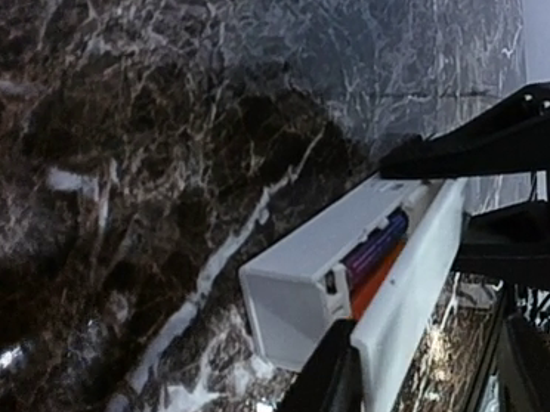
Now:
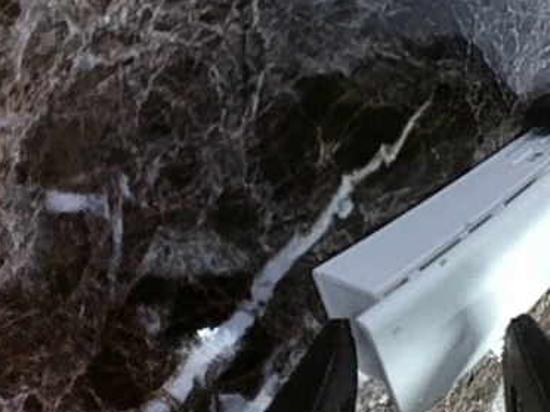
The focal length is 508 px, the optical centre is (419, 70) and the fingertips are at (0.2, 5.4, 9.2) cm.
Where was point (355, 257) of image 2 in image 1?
[280, 254]
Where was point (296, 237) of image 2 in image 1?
[230, 236]
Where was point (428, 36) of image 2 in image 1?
[324, 79]
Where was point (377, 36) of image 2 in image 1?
[294, 72]
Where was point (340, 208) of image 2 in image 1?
[260, 216]
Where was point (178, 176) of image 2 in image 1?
[154, 168]
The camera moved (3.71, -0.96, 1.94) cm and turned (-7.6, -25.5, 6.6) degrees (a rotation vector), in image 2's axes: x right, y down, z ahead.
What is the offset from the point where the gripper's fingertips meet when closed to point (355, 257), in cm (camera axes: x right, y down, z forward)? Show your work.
Match in image 1: (280, 254)
Lens distortion: large, but it has little effect on this depth
Corrected for the turn = (280, 254) rotated by (7.6, 25.5, -6.6) degrees = (528, 179)
Disparity in x = 528 − 355 = 173 px
Pixels from centre = 528 − 419 = 109 px
Depth = (focal length × move right − pixels from centre × move ahead) ÷ disparity = (508 × 3.71 − 109 × 1.94) ÷ 173 = (1884.68 − 211.46) ÷ 173 = 1673.22 ÷ 173 = 9.7 cm
Right of the camera ≈ -1.3 cm
Down from the camera ≈ 3.8 cm
Offset = (right, down, depth) − fingertips = (-1.3, 3.8, 9.7) − (0.2, 5.4, 9.2) = (-1.5, -1.6, 0.5) cm
If I closed now, would that point be between the fingertips? maybe
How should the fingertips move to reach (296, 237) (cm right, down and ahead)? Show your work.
Match in image 1: (230, 236)
Lens distortion: large, but it has little effect on this depth
Corrected for the turn = (230, 236) rotated by (7.6, 25.5, -6.6) degrees = (481, 163)
Disparity in x = 481 − 296 = 185 px
Pixels from centre = 481 − 419 = 62 px
Depth = (focal length × move right − pixels from centre × move ahead) ÷ disparity = (508 × 3.71 − 62 × 1.94) ÷ 185 = (1884.68 − 120.28) ÷ 185 = 1764.4 ÷ 185 = 9.5 cm
Right of the camera ≈ -2.4 cm
Down from the camera ≈ 3.3 cm
Offset = (right, down, depth) − fingertips = (-2.4, 3.3, 9.5) − (0.2, 5.4, 9.2) = (-2.6, -2.1, 0.3) cm
If I closed now, would that point be between the fingertips? no
